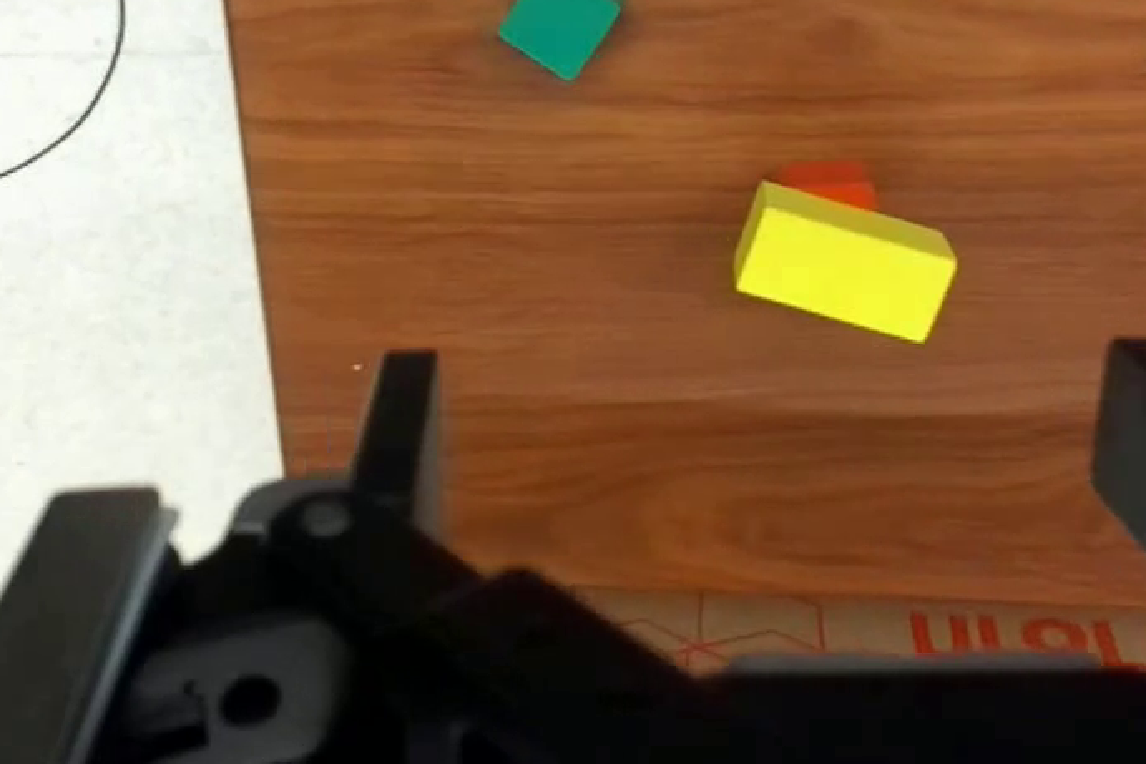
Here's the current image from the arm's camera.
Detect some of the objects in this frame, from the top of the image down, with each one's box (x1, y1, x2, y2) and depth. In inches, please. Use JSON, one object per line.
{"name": "orange block", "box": [772, 161, 877, 211], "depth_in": 16.9}
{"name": "yellow block", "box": [734, 183, 957, 342], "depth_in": 14.9}

